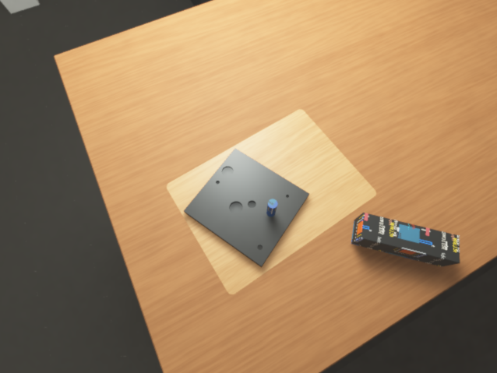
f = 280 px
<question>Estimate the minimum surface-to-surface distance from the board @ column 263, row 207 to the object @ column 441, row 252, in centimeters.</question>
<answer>8.2</answer>
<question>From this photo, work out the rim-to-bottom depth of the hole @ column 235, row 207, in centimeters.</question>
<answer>0.6</answer>
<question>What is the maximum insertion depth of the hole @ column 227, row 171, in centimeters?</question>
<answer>0.4</answer>
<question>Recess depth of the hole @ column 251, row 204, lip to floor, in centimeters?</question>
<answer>0.7</answer>
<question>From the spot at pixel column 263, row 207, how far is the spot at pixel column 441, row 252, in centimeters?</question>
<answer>26.1</answer>
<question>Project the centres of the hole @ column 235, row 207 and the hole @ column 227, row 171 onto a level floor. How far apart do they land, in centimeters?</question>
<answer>6.7</answer>
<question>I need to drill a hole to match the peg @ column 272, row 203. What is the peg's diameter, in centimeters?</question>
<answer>1.4</answer>
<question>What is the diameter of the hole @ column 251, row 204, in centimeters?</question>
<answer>1.3</answer>
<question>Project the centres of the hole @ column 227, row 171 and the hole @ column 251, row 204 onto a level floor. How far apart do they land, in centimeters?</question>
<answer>7.3</answer>
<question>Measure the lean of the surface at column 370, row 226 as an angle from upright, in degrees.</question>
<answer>90</answer>
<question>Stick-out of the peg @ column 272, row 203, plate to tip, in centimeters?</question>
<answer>4.5</answer>
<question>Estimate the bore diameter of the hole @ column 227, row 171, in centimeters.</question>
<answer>2.0</answer>
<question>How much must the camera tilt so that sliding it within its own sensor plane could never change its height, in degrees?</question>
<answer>23</answer>
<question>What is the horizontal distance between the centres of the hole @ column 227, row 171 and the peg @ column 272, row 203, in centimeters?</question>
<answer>10.3</answer>
